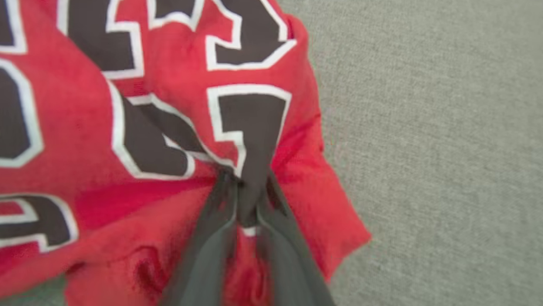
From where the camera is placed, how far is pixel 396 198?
0.12 metres

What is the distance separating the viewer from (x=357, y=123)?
134mm

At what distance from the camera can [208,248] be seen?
0.07 m

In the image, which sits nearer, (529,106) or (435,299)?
(435,299)

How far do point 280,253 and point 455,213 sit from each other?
82 millimetres

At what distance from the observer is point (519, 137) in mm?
140

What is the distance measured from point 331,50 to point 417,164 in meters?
0.07

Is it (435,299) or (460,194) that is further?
(460,194)

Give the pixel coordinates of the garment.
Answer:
[37, 134]

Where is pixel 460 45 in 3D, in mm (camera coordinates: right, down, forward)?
(105, -60, 172)

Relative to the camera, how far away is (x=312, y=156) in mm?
112

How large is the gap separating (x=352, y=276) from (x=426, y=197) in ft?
0.15

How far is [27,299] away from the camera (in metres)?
0.08

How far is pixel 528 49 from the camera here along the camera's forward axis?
0.18 metres

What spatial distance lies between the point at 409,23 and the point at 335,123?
0.310 feet

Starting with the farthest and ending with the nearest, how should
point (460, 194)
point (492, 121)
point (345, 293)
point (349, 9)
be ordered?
point (349, 9) → point (492, 121) → point (460, 194) → point (345, 293)

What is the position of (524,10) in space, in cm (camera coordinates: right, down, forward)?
(16.8, -9.5, 20.5)

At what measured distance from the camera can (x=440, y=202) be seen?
4.65 inches
